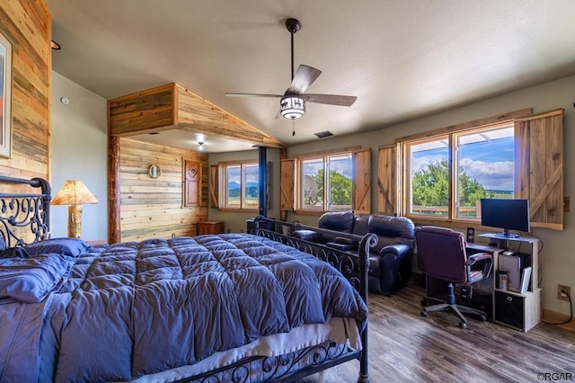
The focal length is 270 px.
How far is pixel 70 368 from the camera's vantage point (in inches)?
42.2

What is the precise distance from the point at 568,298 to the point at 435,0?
3.24 meters

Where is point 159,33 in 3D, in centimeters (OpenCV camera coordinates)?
(-138, -170, 286)

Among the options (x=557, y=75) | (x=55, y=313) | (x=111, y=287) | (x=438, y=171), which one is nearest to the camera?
(x=55, y=313)

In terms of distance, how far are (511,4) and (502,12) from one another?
0.08 m

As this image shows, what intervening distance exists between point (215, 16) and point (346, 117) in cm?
264

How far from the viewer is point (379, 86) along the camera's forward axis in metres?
3.49

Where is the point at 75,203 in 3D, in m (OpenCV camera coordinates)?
(-2.55, 0.15, 3.20)

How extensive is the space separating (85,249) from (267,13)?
2627mm

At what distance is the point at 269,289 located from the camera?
1536 millimetres

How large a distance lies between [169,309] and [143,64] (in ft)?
11.1

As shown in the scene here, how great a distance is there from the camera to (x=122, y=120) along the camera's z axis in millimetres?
4539

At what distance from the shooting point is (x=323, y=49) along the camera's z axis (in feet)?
9.46

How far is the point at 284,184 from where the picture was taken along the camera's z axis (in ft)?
21.1

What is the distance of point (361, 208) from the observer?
510 cm

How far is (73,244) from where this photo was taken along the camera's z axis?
204 centimetres

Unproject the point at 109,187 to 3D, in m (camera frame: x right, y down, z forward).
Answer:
(-3.10, -0.07, 4.61)

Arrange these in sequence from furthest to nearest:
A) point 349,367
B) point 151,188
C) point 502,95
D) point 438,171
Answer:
point 151,188
point 438,171
point 502,95
point 349,367

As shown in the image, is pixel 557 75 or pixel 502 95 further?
pixel 502 95

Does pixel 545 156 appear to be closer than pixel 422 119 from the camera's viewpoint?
Yes

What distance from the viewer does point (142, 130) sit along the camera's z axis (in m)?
4.32

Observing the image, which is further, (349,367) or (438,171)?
(438,171)

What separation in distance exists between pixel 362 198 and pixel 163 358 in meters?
4.39
